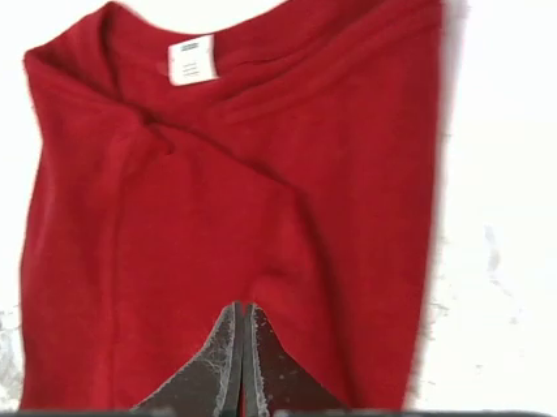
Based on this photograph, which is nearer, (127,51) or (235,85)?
(235,85)

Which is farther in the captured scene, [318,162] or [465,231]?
[318,162]

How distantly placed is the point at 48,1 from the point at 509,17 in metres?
0.275

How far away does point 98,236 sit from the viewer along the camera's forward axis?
0.273 m

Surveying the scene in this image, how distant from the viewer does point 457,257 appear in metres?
0.207

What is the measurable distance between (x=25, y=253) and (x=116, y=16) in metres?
0.149

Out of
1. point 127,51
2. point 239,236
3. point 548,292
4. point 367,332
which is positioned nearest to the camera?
point 548,292

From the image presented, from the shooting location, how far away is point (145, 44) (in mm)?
282

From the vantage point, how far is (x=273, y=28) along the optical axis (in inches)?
9.71

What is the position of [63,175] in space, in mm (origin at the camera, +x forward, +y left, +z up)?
(279, 120, 19)

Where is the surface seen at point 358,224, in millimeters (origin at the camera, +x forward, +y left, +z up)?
(220, -34, -7)

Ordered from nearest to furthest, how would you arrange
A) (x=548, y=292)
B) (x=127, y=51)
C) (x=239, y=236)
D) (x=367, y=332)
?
(x=548, y=292)
(x=367, y=332)
(x=239, y=236)
(x=127, y=51)

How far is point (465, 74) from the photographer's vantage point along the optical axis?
21.3 centimetres

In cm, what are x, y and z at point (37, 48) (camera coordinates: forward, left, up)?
(30.5, 14.5, 9.6)

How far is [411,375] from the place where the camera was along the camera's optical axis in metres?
0.208

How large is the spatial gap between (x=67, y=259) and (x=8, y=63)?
0.160 m

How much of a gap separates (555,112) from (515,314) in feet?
0.252

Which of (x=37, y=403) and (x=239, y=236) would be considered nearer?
(x=239, y=236)

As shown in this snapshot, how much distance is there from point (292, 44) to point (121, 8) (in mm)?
116

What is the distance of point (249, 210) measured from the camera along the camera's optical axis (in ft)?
0.785

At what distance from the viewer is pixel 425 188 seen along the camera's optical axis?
0.694 ft

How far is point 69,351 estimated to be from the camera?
0.286 meters

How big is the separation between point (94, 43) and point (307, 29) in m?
0.129
